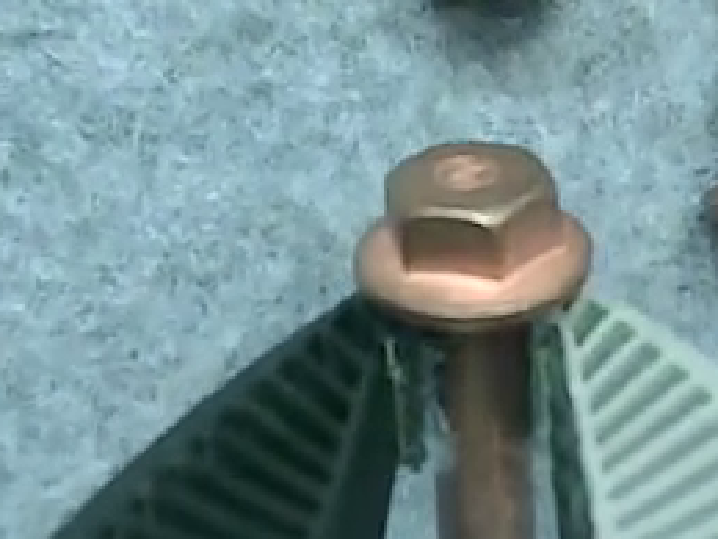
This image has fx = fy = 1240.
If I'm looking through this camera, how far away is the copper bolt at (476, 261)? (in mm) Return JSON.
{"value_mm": 109}
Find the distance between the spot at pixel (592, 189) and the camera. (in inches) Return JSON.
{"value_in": 6.4}
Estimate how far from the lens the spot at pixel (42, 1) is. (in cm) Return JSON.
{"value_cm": 16.5}
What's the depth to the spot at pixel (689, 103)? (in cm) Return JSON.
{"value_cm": 16.0}
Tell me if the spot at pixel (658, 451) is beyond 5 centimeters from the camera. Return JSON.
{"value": true}
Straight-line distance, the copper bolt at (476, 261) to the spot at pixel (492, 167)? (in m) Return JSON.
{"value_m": 0.009}
